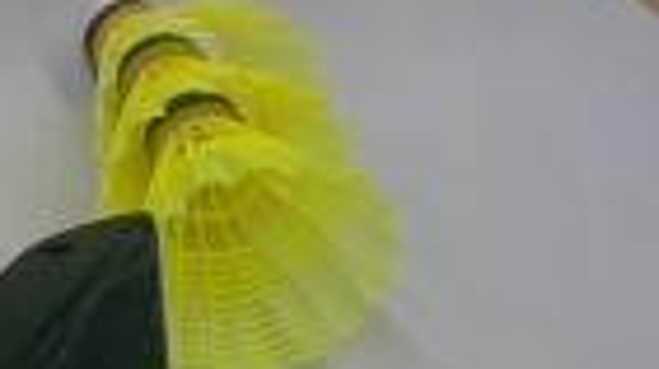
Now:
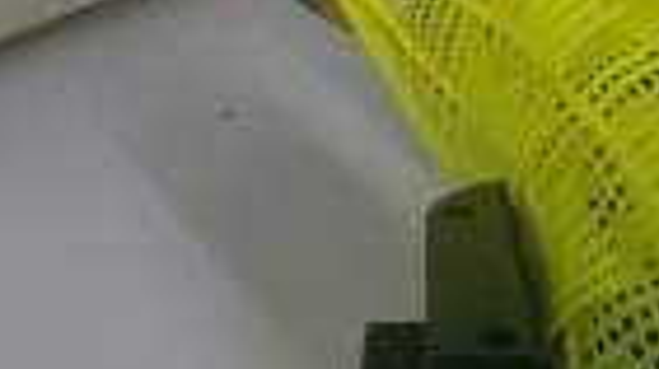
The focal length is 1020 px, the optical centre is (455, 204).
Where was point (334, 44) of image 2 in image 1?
out of view
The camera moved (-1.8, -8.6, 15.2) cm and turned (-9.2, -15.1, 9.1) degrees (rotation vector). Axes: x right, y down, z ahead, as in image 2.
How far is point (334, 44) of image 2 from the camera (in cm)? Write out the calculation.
In image 1: out of view, so can't triangulate
Depth by eye ≈ 20.1 cm
